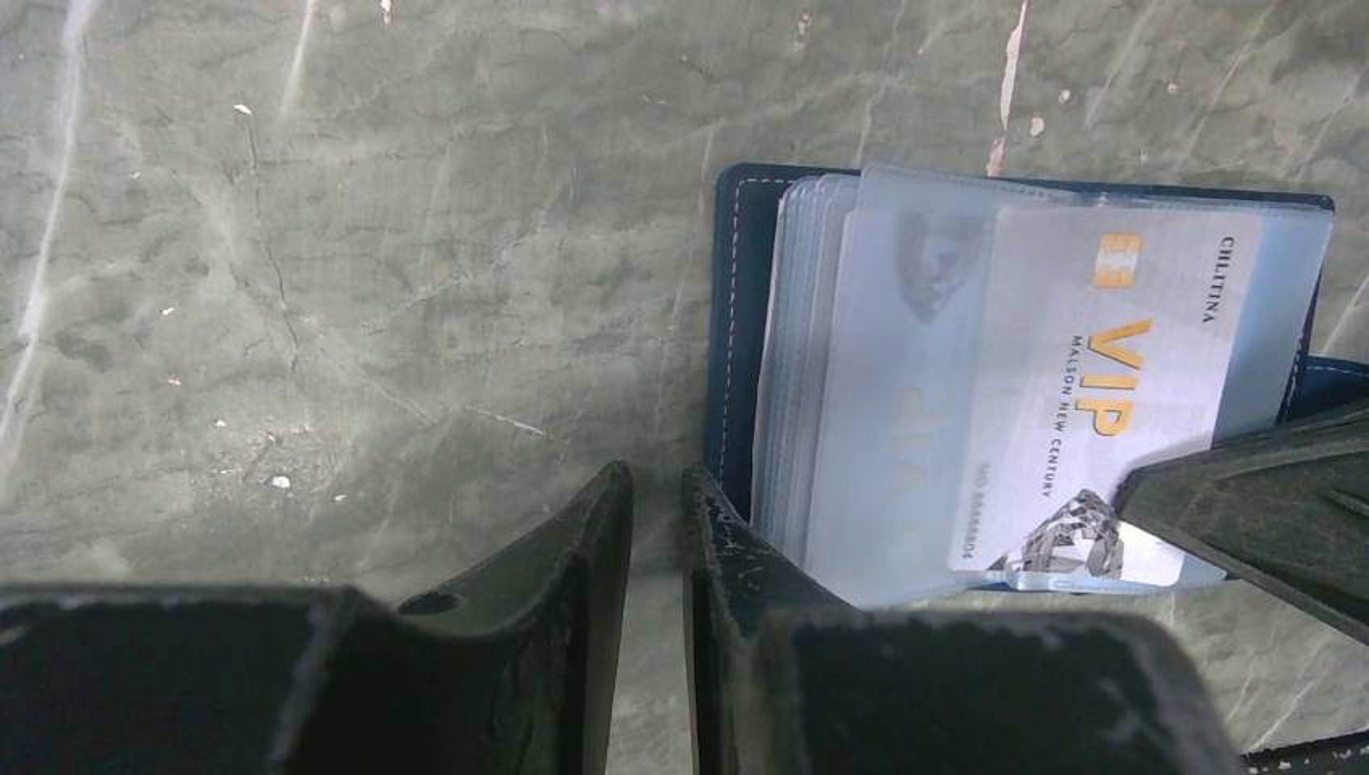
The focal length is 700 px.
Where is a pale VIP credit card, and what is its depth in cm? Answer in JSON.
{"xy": [1119, 281], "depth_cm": 14.8}
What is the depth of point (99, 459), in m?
0.126
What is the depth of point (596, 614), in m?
0.100
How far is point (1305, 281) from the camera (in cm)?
15.4
